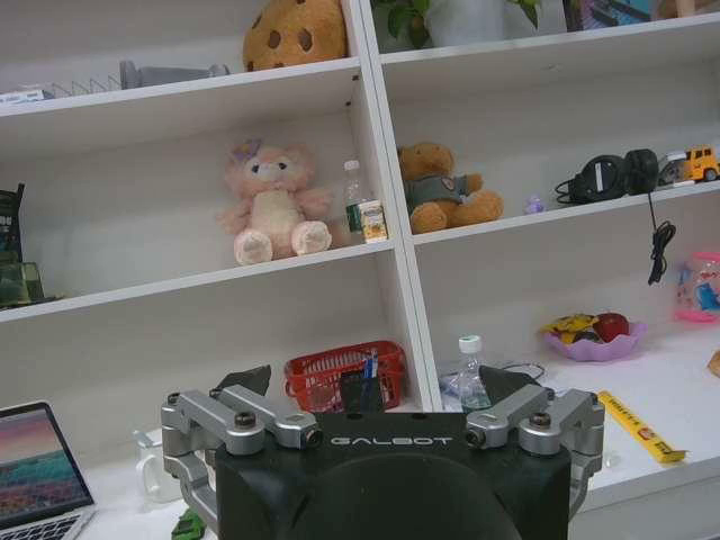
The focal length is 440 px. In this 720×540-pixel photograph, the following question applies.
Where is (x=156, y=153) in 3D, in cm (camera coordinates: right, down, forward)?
(-45.1, -27.5, 100.3)

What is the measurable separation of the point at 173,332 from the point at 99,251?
247 millimetres

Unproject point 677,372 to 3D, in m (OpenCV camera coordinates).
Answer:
(0.611, 0.187, 0.827)

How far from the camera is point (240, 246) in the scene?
2.664 feet

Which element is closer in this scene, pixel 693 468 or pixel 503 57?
pixel 693 468

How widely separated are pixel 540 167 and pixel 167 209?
91.7 cm

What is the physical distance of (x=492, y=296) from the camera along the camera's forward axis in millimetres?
1107

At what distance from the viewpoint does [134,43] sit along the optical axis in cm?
98.8

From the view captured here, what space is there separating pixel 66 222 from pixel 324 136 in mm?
616

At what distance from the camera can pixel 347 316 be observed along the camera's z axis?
1.065 m

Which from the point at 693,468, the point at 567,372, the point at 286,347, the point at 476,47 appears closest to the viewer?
the point at 693,468

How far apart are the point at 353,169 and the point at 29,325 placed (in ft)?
2.621

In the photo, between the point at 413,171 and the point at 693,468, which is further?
the point at 413,171

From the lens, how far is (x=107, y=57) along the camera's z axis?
0.983 metres

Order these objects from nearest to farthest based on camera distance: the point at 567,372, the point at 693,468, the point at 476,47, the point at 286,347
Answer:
the point at 693,468
the point at 476,47
the point at 567,372
the point at 286,347

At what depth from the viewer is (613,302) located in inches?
45.10

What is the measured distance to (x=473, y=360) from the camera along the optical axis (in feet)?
2.145

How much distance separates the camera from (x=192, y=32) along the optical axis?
100.0cm

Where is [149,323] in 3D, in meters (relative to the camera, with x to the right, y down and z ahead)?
(-0.472, 0.114, 1.009)

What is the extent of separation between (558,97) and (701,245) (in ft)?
1.834

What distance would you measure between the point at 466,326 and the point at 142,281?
778 mm

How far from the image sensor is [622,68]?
1095 millimetres

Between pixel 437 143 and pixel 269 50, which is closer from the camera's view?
pixel 269 50
